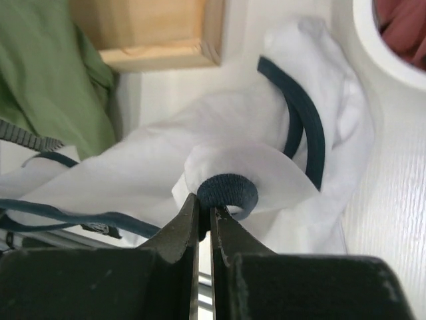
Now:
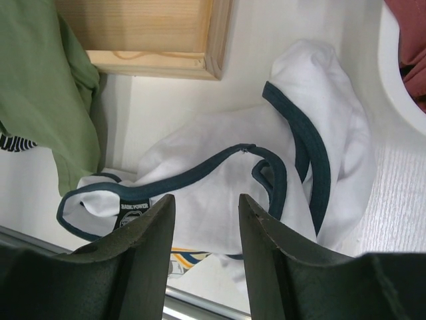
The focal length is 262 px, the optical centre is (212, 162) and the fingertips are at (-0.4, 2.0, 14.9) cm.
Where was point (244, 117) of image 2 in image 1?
[241, 92]
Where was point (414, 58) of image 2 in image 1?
[392, 12]
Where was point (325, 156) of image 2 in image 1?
[317, 120]
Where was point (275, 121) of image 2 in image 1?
[270, 92]
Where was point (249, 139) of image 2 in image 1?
[246, 112]
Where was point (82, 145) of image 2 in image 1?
[99, 137]
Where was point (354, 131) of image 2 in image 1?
[348, 96]
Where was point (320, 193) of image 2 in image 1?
[315, 157]
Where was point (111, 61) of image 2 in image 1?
[121, 59]
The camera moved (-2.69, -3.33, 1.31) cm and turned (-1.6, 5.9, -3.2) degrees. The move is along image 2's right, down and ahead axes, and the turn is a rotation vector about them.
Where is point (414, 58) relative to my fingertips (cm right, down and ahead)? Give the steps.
Match in image 1: (392, 12)
Lens distortion: small
Without the rotation = (392, 12) rotated by (1.6, -5.9, 3.2) degrees = (365, 21)
Parallax in x = 365 - 414 = -49 px
Pixels from centre = 365 - 212 = 153 px
Depth = (focal length · move right - pixels from centre · move ahead) / parallax = (262 · (-2.69) - 153 · 1.31) / (-49) = (-704.78 - 200.43) / (-49) = -905.21 / (-49) = 18.5 cm
Right of the camera = (x - centre x) · depth / focal length = (414 - 212) · 18.5 / 262 = 14.3 cm
Down from the camera = (y - centre y) · depth / focal length = (58 - 162) · 18.5 / 262 = -7.3 cm
From the fingertips = (right, down, depth) - fingertips = (14.3, -7.3, 18.5) - (-0.4, 2.0, 14.9) = (14.7, -9.3, 3.6) cm
If I closed now, would that point be between the fingertips? no
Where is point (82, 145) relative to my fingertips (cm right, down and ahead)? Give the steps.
Match in image 1: (99, 137)
Lens distortion: small
Without the rotation = (99, 137) rotated by (1.6, -5.9, 3.2) degrees = (67, 121)
Parallax in y = 121 - 145 = -24 px
Pixels from centre = 121 - 162 = -41 px
Depth = (focal length · move down - pixels from centre · move ahead) / parallax = (262 · (-3.33) - (-41) · 1.31) / (-24) = (-872.46 - (-53.71)) / (-24) = -818.75 / (-24) = 34.1 cm
Right of the camera ≈ -17.1 cm
Down from the camera ≈ -2.2 cm
From the fingertips = (right, down, depth) - fingertips = (-17.1, -2.2, 34.1) - (-0.4, 2.0, 14.9) = (-16.7, -4.2, 19.2) cm
If I closed now, would that point be between the fingertips? no
